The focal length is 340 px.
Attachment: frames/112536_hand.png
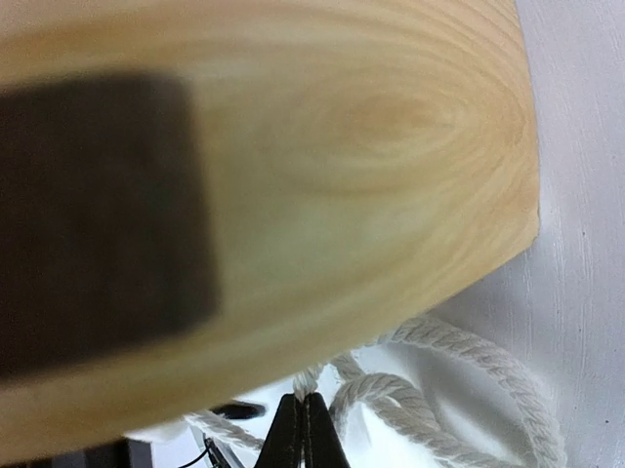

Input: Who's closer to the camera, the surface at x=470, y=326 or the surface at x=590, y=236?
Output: The surface at x=590, y=236.
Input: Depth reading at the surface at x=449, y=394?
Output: About 7.1 centimetres.
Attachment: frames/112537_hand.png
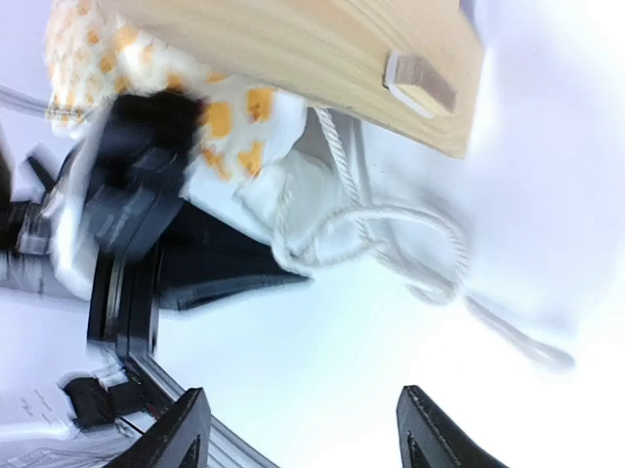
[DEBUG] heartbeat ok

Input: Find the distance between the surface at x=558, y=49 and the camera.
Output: About 11.7 centimetres.
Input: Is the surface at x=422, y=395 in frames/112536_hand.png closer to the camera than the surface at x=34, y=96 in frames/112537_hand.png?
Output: Yes.
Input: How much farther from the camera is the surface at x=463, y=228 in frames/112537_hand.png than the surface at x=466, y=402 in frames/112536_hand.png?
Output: 9.6 centimetres.
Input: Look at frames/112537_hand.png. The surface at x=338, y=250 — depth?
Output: About 21.5 centimetres.
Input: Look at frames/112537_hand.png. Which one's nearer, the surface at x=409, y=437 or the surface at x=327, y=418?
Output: The surface at x=409, y=437.
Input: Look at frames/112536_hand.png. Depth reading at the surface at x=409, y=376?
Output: About 8.1 centimetres.
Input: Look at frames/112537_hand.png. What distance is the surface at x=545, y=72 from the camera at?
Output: About 12.4 centimetres.
